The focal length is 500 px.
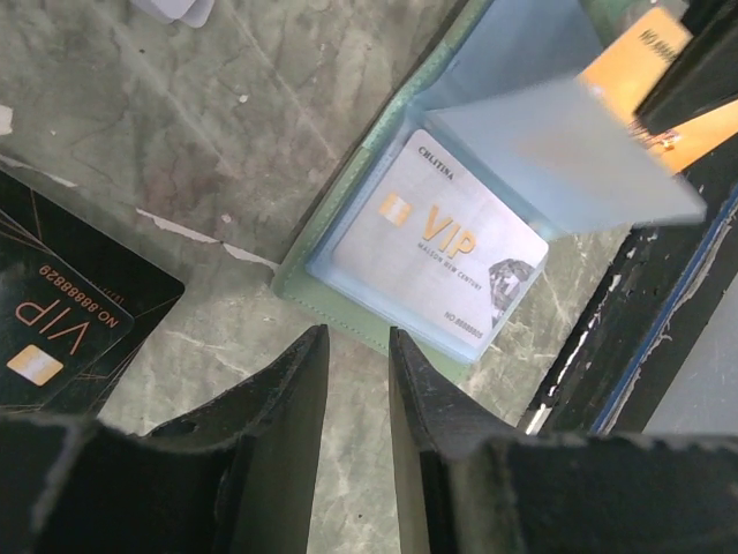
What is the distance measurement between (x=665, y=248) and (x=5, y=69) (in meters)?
0.305

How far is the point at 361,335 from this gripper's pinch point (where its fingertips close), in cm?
4.5

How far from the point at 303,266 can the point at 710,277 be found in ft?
0.910

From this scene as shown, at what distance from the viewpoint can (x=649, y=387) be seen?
32.0 centimetres

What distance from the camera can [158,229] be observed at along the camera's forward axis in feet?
0.489

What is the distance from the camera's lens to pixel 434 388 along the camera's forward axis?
0.314 ft

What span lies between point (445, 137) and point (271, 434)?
5.10 inches

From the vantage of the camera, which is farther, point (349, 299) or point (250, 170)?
point (349, 299)

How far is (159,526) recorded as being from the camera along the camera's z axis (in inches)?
1.79

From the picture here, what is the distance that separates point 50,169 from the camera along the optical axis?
0.131 m

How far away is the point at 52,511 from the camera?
0.102 feet

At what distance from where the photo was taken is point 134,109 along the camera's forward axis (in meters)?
0.135

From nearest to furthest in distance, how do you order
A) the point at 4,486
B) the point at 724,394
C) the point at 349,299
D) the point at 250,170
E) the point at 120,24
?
the point at 4,486, the point at 120,24, the point at 250,170, the point at 349,299, the point at 724,394

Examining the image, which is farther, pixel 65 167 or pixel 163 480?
pixel 65 167

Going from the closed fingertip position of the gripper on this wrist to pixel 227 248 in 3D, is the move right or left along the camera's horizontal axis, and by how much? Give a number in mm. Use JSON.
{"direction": "left", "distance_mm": 42}

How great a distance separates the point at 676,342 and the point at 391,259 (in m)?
0.240

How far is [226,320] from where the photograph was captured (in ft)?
0.556

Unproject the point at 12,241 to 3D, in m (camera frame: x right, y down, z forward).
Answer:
(-0.090, -0.009, 0.127)

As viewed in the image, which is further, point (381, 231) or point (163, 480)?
point (381, 231)

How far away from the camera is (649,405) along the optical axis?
33.0cm

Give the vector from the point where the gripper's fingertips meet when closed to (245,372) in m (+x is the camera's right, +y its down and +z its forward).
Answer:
(-0.041, 0.016, 0.031)

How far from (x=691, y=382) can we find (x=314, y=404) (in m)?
0.340

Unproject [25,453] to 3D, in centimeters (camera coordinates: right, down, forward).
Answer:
(-2.3, 1.2, 3.3)

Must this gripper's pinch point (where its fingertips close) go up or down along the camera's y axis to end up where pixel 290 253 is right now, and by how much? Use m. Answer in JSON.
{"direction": "up", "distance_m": 0.026}

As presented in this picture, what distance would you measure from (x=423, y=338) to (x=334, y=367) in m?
0.037

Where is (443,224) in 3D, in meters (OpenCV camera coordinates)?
(0.028, -0.019, 0.184)

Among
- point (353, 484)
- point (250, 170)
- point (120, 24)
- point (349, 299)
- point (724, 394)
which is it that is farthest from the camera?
point (724, 394)
